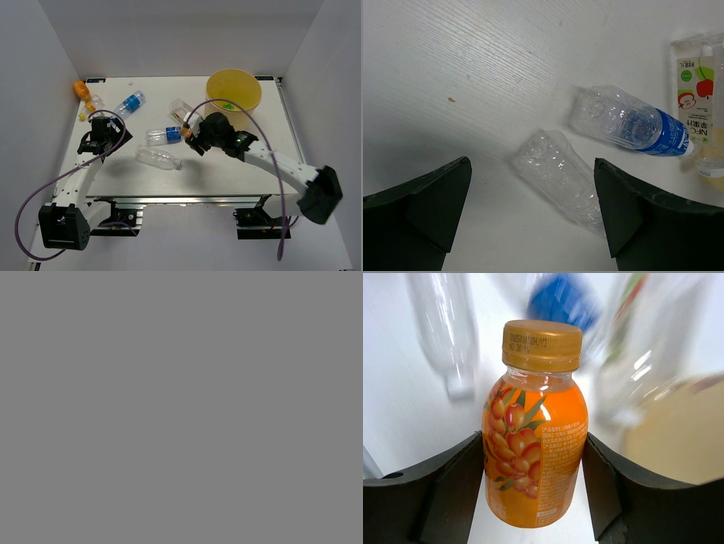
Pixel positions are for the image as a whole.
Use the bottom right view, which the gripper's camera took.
The sideways correction needed to align the end effector with the satin gold cap at (x=542, y=344) is 6 mm right.
The gap from the gripper tips to the orange bottle at (x=535, y=442) is around 49 mm.
Along the camera's viewing axis, the satin gold cap at (x=542, y=344) is 90 mm out.
